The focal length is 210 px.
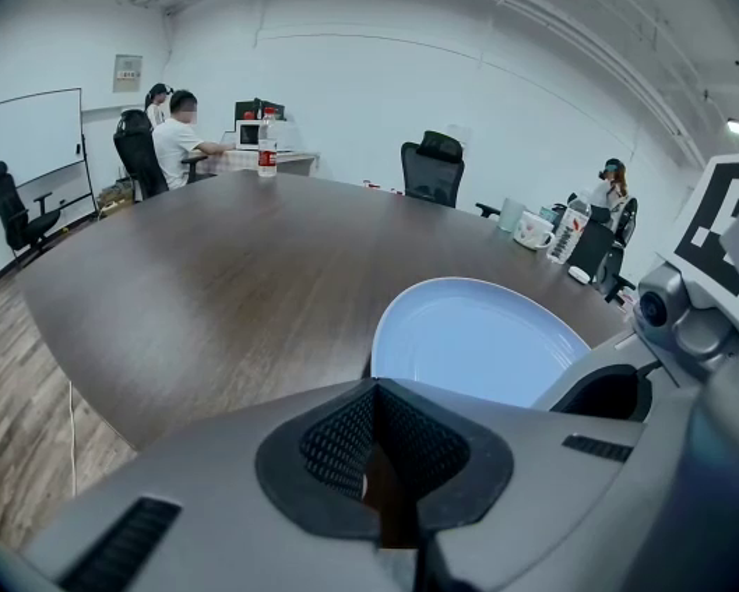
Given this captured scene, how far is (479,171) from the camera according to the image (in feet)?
7.054

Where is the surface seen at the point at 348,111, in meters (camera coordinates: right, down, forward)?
(-0.258, -2.192, 1.975)

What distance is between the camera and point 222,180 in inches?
21.05

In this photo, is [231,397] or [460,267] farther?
[460,267]

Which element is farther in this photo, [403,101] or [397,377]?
[403,101]

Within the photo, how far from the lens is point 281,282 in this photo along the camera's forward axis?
0.228 m

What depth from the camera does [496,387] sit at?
16.8 centimetres

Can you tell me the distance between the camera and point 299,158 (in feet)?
6.338

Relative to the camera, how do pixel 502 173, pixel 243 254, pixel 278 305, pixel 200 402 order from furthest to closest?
pixel 502 173
pixel 243 254
pixel 278 305
pixel 200 402

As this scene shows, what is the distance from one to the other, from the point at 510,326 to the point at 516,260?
11.68 inches

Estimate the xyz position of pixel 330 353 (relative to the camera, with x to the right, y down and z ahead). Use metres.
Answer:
(-0.032, 0.048, 0.171)

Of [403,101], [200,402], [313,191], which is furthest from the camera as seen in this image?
[403,101]

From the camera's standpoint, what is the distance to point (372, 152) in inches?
87.79

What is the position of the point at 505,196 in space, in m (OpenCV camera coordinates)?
(1.744, -1.258, 2.252)

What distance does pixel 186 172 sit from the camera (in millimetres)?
1278

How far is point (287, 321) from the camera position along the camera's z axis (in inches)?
7.40

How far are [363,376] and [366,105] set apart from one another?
2.886 meters

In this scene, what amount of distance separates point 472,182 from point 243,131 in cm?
258.6

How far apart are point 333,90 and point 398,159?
1.200 metres

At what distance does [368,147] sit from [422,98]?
0.879m

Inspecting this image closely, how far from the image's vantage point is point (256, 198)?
431 millimetres

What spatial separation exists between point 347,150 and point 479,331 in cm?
275.8

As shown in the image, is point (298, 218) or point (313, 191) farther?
point (313, 191)
